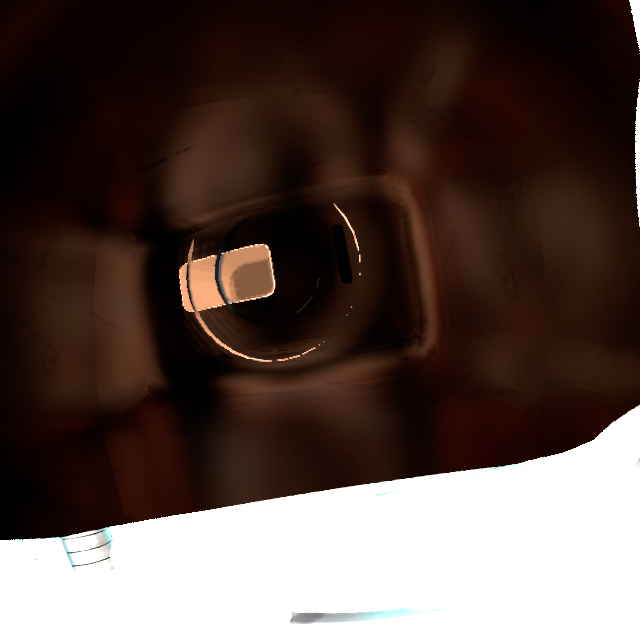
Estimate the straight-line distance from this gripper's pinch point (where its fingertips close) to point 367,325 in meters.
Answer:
0.098

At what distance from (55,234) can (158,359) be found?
39mm

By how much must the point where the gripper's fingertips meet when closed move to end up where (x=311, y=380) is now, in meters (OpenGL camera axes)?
(-0.005, -0.005, 0.103)

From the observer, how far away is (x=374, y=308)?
61 millimetres

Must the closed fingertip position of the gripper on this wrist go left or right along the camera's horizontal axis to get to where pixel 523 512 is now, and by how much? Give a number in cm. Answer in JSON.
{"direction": "right", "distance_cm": 3.9}

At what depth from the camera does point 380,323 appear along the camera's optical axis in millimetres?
61

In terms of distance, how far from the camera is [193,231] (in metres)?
0.062

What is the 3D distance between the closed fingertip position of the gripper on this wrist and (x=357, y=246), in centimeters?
10.2

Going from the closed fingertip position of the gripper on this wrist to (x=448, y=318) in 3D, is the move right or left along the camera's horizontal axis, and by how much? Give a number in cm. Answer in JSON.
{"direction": "right", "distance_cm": 2.0}

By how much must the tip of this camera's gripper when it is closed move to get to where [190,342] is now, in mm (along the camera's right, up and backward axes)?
(-35, 2, 93)

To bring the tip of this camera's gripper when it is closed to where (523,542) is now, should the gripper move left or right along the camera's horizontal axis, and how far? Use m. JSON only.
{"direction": "right", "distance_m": 0.037}

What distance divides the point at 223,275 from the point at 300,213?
22 millimetres

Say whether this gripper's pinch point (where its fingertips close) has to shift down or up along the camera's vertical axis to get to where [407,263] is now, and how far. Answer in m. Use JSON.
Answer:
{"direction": "up", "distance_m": 0.019}

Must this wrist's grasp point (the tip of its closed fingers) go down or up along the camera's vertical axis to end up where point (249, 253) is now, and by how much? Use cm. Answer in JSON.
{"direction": "up", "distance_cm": 2.2}

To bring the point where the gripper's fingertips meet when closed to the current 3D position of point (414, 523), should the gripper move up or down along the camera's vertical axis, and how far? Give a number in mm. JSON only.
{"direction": "down", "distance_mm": 34}

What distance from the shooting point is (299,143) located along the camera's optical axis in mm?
39

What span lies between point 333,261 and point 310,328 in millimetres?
15

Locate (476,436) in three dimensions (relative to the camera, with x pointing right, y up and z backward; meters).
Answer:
(0.013, -0.010, -0.020)

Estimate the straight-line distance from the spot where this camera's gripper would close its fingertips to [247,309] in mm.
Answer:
98

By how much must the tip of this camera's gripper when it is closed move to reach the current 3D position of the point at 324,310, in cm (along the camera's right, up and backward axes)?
(-0.2, 0.9, 9.7)
